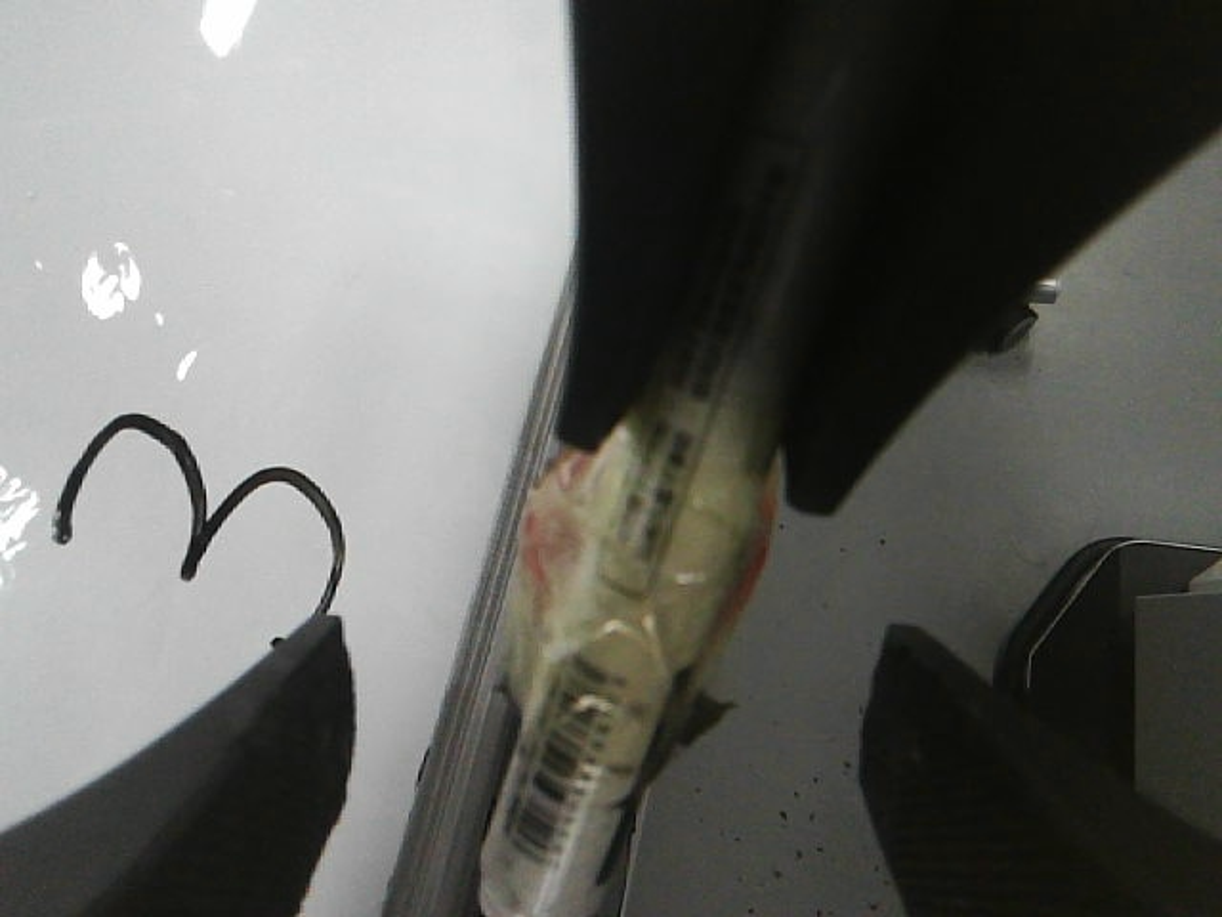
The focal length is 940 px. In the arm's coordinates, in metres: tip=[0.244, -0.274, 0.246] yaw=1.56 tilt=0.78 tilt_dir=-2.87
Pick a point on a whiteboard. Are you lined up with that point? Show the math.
Whiteboard: pixel (287, 218)
Going straight down, the gripper lands at: (609, 688)
Offset right in the picture ≈ -0.100 m
Offset up in the picture ≈ 0.122 m
Picture right, in the arm's axes = (cos(yaw), sin(yaw)) = (cos(1.56), sin(1.56)) = (0.011, 1.000)
Picture up, in the arm's axes = (-sin(yaw), cos(yaw)) = (-1.000, 0.011)
Move = offset right × picture right + offset up × picture up = -0.100 × (0.011, 1.000) + 0.122 × (-1.000, 0.011) = (-0.123, -0.099) m
Target = tip + move = (0.244, -0.274) + (-0.123, -0.099) = (0.121, -0.373) m
Distance to move = √((-0.123)² + (-0.099)²) = 0.158 m
Lined up (within 0.02 m)? 0.158 ≥ 0.02, so no
